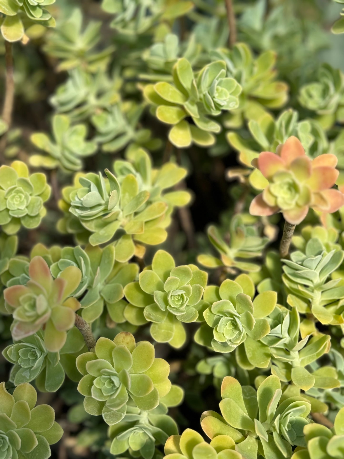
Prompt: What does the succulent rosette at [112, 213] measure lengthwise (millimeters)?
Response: 78 mm or so.

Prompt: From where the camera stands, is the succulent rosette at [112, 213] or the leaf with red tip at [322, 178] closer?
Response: The leaf with red tip, I think.

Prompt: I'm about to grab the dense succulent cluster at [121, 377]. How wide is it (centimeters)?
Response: About 6.0 cm.

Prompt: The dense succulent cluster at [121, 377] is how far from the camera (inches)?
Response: Approximately 16.8 in.

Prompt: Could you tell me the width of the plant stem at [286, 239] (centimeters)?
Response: 0.6 cm, roughly.

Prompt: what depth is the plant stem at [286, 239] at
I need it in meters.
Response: Close to 0.450 m.

